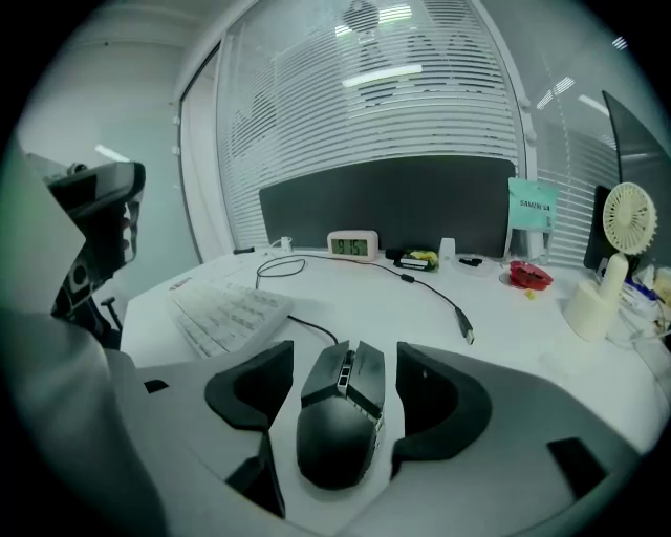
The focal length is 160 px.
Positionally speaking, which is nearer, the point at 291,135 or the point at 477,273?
the point at 477,273

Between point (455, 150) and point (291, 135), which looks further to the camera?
point (291, 135)

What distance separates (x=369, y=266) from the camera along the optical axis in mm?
372

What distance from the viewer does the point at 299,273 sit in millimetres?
390

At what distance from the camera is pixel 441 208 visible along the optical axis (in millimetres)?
318

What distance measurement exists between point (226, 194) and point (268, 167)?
1.214 ft

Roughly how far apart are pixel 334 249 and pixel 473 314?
346mm

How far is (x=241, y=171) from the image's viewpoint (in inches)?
24.87

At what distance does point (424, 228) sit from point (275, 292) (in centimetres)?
37.4

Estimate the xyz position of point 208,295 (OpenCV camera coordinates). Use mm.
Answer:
(-236, 53, 237)

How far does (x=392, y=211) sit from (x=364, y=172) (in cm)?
12.4

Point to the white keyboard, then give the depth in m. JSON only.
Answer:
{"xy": [226, 309], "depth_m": 0.199}

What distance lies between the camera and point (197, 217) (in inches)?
45.90

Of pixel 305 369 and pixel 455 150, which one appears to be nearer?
pixel 305 369

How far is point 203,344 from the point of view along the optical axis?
14.4 cm

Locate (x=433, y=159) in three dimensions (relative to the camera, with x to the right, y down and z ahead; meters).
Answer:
(0.215, -0.240, 0.286)

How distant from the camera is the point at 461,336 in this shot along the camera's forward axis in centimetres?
15.1

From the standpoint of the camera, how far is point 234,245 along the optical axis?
826 mm

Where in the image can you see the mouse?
(339, 434)
